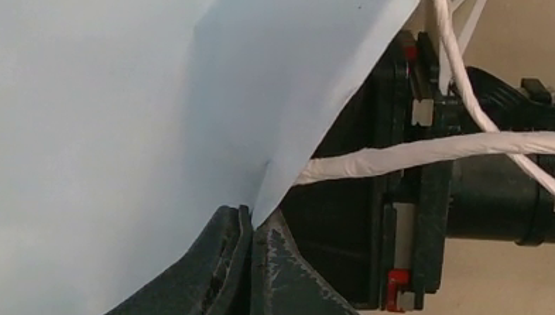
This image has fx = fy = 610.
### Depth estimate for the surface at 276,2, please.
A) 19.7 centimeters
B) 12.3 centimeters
A) 19.7 centimeters

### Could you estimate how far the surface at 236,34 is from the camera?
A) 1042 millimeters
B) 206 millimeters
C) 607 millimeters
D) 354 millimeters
B) 206 millimeters

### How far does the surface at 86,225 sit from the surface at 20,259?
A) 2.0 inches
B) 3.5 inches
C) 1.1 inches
C) 1.1 inches

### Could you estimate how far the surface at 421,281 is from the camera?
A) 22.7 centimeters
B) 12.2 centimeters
A) 22.7 centimeters

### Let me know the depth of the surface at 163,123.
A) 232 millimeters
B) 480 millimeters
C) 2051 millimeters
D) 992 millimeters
A) 232 millimeters

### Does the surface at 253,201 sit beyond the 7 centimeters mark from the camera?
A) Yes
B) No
A) Yes

